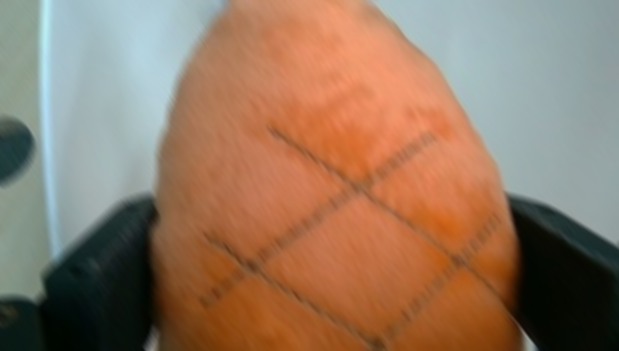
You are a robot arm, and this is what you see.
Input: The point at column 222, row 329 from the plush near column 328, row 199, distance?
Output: about 1.1 inches
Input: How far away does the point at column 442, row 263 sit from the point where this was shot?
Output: about 2.7 inches
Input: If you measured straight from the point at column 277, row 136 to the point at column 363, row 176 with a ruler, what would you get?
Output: about 0.6 inches
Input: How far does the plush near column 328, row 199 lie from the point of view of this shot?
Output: about 2.7 inches
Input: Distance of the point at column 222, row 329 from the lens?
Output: about 2.6 inches
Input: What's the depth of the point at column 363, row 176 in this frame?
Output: about 2.7 inches
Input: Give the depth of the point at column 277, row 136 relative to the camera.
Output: about 2.8 inches
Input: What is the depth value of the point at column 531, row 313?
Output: about 3.2 inches
